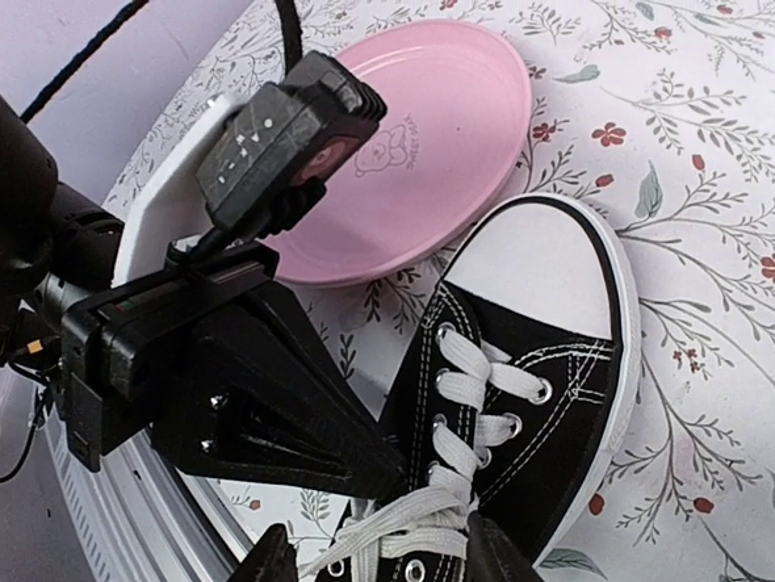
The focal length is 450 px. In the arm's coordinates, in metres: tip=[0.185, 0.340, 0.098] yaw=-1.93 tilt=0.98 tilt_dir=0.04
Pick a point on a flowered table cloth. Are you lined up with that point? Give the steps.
Flowered table cloth: at (664, 124)
Going straight down, the gripper lands at: (448, 530)
Gap right in the picture: about 0.118 m
Gap up in the picture: about 0.166 m
Picture right, in the arm's axes = (cos(yaw), sin(yaw)) = (cos(-1.93), sin(-1.93)) = (-0.352, -0.936)
Picture up, in the arm's axes = (-sin(yaw), cos(yaw)) = (0.936, -0.352)
Move = gap right * picture right + gap up * picture up = 0.118 * (-0.352, -0.936) + 0.166 * (0.936, -0.352) = (0.114, -0.169) m
Goal = tip + move = (0.185, 0.340) + (0.114, -0.169) = (0.299, 0.171) m
Length of the move = sqrt(0.114^2 + (-0.169)^2) = 0.204 m
Lined up (within 0.02 m)? 0.204 >= 0.02, so no
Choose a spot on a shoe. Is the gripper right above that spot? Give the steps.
Shoe: at (511, 397)
Going straight down, the gripper lands at: (448, 530)
Gap right in the picture: about 0.019 m
Gap up in the picture: about 0.043 m
Picture right, in the arm's axes = (cos(yaw), sin(yaw)) = (cos(-1.93), sin(-1.93)) = (-0.352, -0.936)
Picture up, in the arm's axes = (-sin(yaw), cos(yaw)) = (0.936, -0.352)
Move = gap right * picture right + gap up * picture up = 0.019 * (-0.352, -0.936) + 0.043 * (0.936, -0.352) = (0.034, -0.033) m
Goal = tip + move = (0.185, 0.340) + (0.034, -0.033) = (0.219, 0.307) m
Length of the move = sqrt(0.034^2 + (-0.033)^2) = 0.047 m
Lined up (within 0.02 m)? 0.047 >= 0.02, so no
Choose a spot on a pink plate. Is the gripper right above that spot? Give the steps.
Pink plate: at (453, 84)
Going straight down, the gripper lands at: (448, 530)
Gap right in the picture: about 0.013 m
Gap up in the picture: about 0.240 m
Picture right, in the arm's axes = (cos(yaw), sin(yaw)) = (cos(-1.93), sin(-1.93)) = (-0.352, -0.936)
Picture up, in the arm's axes = (-sin(yaw), cos(yaw)) = (0.936, -0.352)
Move = gap right * picture right + gap up * picture up = 0.013 * (-0.352, -0.936) + 0.240 * (0.936, -0.352) = (0.220, -0.097) m
Goal = tip + move = (0.185, 0.340) + (0.220, -0.097) = (0.405, 0.243) m
Length of the move = sqrt(0.220^2 + (-0.097)^2) = 0.240 m
Lined up (within 0.02 m)? 0.240 >= 0.02, so no
